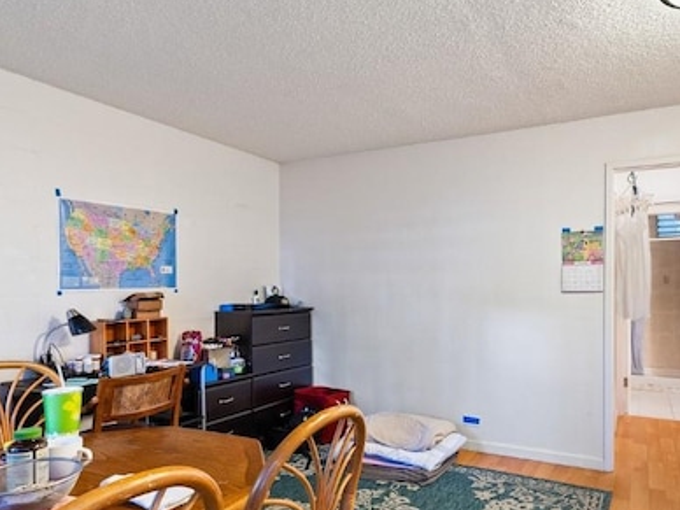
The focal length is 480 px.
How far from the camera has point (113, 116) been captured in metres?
3.43

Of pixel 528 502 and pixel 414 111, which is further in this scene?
pixel 414 111

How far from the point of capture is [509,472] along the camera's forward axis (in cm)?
302

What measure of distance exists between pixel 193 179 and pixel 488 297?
95.0 inches

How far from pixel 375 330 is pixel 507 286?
1.19 m

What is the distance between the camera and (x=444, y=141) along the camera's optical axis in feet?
12.4

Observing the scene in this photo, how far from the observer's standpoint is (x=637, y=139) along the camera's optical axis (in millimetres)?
3016

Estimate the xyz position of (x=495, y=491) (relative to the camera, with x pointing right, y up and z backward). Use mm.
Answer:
(952, -1448, -2733)

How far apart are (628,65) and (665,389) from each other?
4569 mm

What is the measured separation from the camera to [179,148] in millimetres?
3834

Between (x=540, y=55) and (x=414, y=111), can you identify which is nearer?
(x=540, y=55)

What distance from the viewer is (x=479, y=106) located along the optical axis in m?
3.06

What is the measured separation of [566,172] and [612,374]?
4.68 feet

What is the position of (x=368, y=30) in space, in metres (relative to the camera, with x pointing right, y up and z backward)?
(0.15, 0.99, -2.25)

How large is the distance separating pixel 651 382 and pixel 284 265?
187 inches

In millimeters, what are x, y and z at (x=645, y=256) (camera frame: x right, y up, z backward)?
(2675, -13, -3880)

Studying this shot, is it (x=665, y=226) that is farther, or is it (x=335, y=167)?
(x=665, y=226)

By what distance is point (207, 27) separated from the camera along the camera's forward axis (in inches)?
91.3

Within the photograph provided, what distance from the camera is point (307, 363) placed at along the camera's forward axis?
424cm

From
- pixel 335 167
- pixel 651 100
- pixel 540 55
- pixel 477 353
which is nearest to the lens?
pixel 540 55

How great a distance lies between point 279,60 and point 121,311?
6.29ft

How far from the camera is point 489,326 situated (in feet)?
11.5

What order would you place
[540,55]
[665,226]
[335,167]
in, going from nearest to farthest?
[540,55], [335,167], [665,226]
